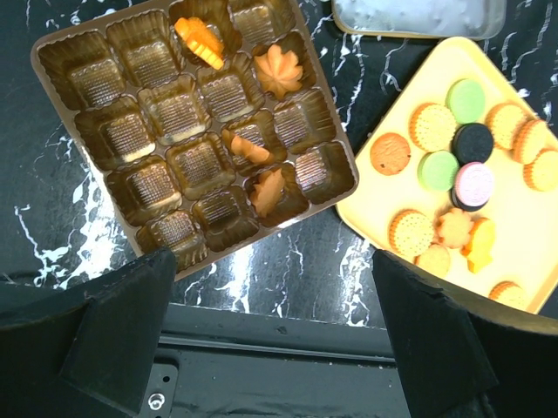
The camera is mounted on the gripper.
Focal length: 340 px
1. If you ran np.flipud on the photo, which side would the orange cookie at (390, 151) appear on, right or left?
right
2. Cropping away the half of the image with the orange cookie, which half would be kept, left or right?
left
